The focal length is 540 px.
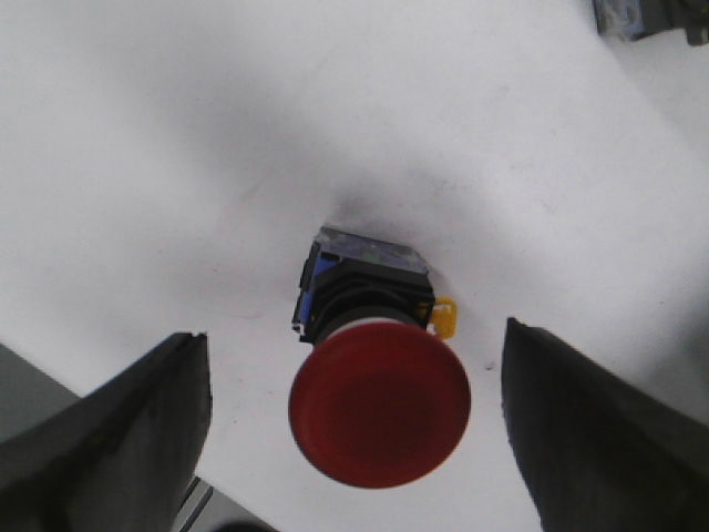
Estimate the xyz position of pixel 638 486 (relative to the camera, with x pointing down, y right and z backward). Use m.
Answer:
(0.032, 0.037, -0.072)

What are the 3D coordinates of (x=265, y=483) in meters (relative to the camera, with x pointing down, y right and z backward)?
(0.092, -0.034, -0.208)

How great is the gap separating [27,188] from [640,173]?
0.646ft

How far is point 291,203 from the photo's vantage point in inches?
6.95

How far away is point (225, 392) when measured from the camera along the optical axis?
7.70 inches

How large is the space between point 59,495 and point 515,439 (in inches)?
3.42

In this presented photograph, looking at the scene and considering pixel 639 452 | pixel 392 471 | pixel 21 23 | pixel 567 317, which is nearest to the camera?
pixel 639 452

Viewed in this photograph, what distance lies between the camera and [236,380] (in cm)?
19.5

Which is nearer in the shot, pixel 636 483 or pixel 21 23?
pixel 636 483

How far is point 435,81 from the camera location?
0.552ft

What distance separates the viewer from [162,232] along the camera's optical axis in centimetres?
17.7

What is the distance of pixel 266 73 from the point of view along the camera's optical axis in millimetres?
164

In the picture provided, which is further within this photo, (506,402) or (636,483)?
(506,402)

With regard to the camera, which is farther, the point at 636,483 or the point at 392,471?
the point at 392,471

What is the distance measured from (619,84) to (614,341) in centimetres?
9.1

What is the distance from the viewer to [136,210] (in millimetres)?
175

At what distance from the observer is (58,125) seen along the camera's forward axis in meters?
0.17

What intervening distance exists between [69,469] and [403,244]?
0.429 feet

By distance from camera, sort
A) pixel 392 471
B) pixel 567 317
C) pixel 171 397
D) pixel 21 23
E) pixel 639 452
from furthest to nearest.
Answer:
pixel 567 317, pixel 21 23, pixel 392 471, pixel 171 397, pixel 639 452

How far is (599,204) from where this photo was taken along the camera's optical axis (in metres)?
0.18

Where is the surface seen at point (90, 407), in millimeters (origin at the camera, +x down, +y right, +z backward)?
(25, -39, -81)

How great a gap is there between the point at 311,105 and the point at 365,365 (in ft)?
0.29

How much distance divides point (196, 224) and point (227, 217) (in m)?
0.01
